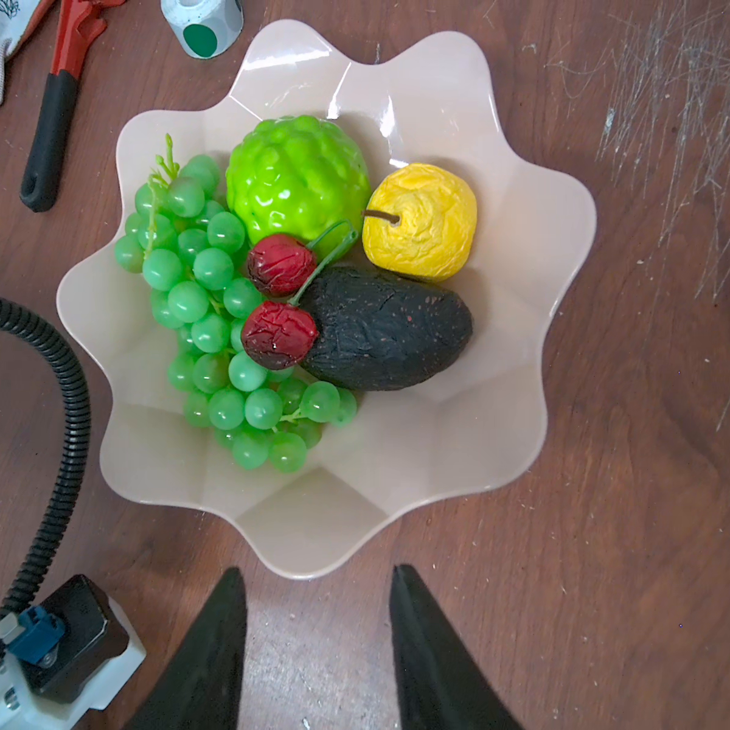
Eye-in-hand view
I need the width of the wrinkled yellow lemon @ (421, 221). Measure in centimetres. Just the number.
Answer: 5.1
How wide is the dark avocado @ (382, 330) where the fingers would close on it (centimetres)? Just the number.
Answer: 6.9
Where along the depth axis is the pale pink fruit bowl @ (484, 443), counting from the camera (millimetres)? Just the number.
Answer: 167
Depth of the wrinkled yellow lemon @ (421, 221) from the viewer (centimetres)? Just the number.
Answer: 17.1
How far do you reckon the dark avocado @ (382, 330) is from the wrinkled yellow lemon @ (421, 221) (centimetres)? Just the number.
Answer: 4.6
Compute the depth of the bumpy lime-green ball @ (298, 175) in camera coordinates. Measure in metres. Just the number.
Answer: 0.184
